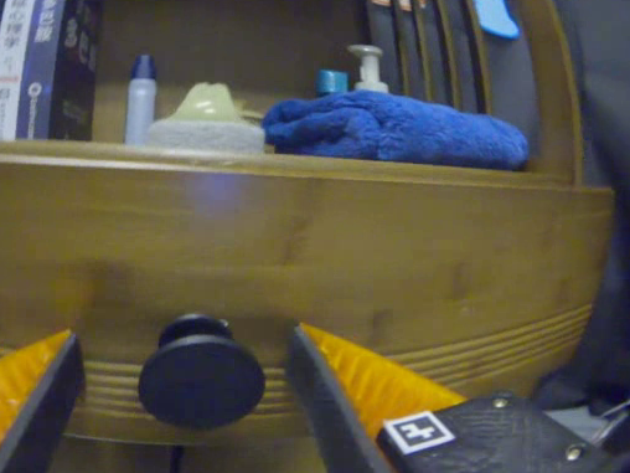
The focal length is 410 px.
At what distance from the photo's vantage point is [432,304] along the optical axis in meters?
0.209

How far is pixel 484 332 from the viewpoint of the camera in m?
0.230

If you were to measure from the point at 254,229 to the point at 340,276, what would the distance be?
48 millimetres

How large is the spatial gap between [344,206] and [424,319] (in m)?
0.086

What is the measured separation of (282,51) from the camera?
0.522m

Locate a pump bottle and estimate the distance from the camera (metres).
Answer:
(368, 67), 0.478 metres

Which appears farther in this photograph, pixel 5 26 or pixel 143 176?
pixel 5 26

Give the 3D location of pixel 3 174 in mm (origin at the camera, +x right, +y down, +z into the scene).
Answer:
(-124, -26, 127)

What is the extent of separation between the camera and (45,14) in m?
0.277

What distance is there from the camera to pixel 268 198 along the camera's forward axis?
16.8 cm

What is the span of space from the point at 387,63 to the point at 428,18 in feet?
0.355

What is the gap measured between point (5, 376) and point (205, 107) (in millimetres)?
201

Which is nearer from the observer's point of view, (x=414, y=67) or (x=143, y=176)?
(x=143, y=176)

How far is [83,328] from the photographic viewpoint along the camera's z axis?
0.149 meters

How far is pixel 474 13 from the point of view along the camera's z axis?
345 mm

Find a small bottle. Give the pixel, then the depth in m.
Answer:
[141,99], 0.378 m

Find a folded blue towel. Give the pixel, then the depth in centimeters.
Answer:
[393, 129], 23.1 centimeters

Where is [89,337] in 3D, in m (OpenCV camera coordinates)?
(-0.092, 0.053, 0.150)

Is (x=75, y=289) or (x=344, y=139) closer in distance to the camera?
(x=75, y=289)

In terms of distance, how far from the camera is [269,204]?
0.553ft

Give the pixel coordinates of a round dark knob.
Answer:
(199, 373)
